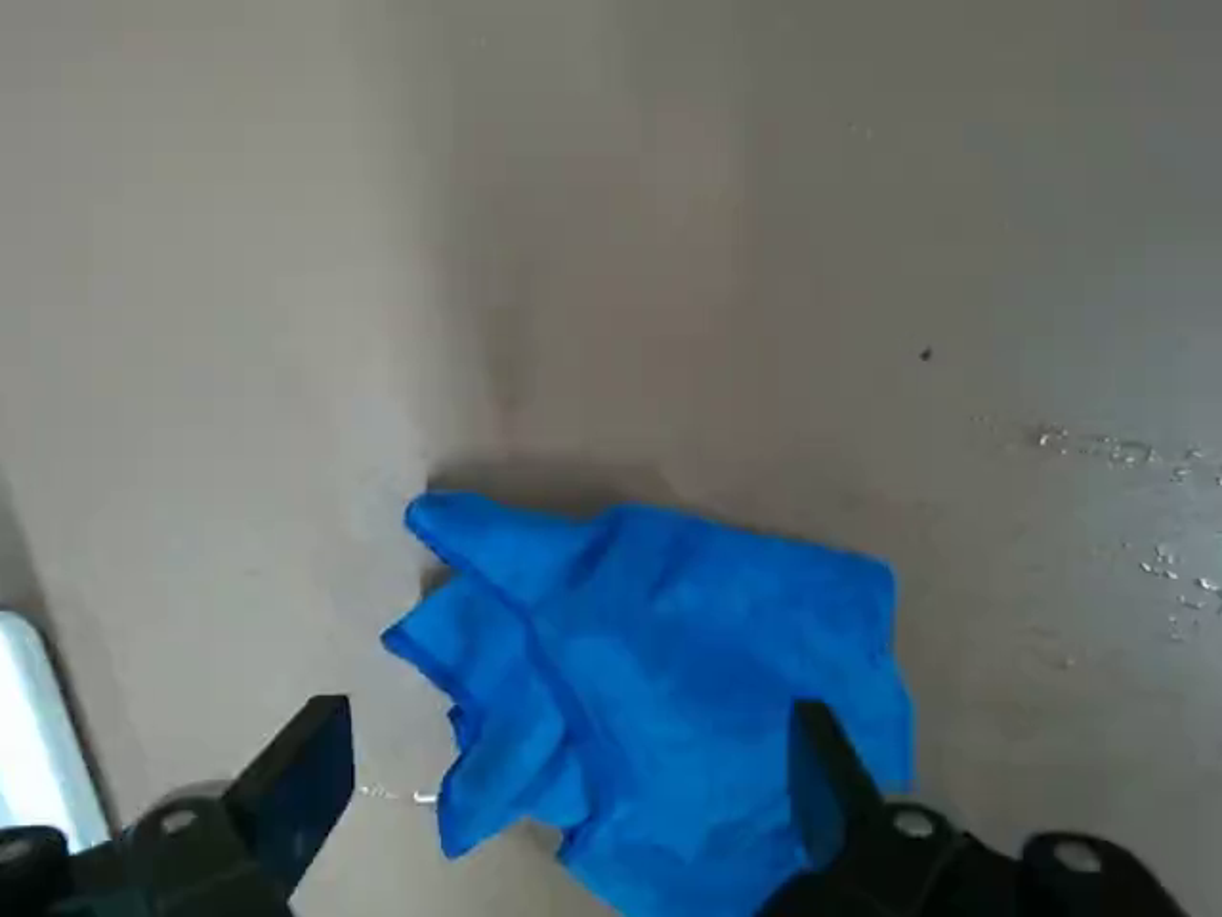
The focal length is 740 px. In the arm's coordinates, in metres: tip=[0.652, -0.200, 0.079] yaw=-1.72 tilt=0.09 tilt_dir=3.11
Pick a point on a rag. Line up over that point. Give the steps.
Rag: pixel (659, 696)
Where the gripper would land: (586, 608)
Error right in the picture ≈ 0.021 m
Error up in the picture ≈ -0.026 m
Picture right, in the arm's axes = (cos(yaw), sin(yaw)) = (cos(-1.72), sin(-1.72)) = (-0.149, -0.989)
Picture up, in the arm's axes = (-sin(yaw), cos(yaw)) = (0.989, -0.149)
Move = error right × picture right + error up × picture up = 0.021 × (-0.149, -0.989) + (-0.026) × (0.989, -0.149) = (-0.029, -0.017) m
Target = tip + move = (0.652, -0.200) + (-0.029, -0.017) = (0.623, -0.217) m
Distance to move = √((-0.029)² + (-0.017)²) = 0.034 m
Already lined up (within 0.02 m)? 0.034 ≥ 0.02, so no
